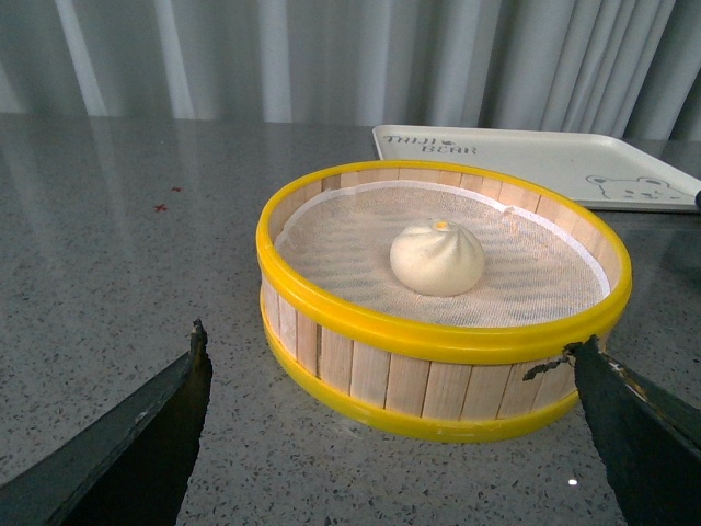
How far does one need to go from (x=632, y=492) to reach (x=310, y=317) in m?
0.140

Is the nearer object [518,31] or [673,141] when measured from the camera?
[518,31]

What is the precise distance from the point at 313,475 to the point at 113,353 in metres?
0.139

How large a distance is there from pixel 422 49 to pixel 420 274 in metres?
0.541

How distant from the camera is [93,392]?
22.3cm

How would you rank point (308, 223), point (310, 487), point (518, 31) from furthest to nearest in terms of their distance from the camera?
point (518, 31), point (308, 223), point (310, 487)

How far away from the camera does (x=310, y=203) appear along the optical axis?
1.058 feet

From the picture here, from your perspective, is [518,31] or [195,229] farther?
[518,31]

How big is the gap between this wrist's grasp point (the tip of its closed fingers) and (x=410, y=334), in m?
0.080

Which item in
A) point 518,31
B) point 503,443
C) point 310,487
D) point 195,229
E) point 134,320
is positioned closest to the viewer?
point 310,487

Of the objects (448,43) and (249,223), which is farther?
(448,43)

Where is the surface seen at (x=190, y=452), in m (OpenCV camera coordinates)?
(-0.033, 0.037, 0.088)

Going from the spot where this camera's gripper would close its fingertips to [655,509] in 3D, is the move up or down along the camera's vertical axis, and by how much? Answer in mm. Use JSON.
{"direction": "down", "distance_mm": 21}

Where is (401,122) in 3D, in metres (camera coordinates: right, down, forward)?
(0.084, -0.244, 0.722)

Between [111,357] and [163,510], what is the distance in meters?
0.193

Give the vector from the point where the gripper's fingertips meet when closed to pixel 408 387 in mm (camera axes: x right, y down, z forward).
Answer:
(17, 31, 92)

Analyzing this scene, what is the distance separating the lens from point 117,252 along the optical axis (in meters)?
0.345

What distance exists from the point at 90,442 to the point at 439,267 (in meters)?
0.208

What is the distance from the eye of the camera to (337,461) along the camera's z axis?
0.197 metres

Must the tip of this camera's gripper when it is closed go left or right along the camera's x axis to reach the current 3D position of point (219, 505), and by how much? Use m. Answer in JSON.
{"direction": "left", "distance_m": 0.062}

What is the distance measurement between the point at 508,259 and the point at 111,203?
369 mm

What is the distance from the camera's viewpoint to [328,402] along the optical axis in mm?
220

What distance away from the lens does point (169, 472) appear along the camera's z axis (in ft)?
0.263

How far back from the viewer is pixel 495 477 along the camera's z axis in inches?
7.61

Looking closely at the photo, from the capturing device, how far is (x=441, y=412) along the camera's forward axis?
0.648 feet

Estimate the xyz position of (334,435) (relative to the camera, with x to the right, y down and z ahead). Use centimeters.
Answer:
(-0.7, 7.9, 20.8)

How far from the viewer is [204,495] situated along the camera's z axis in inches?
7.09
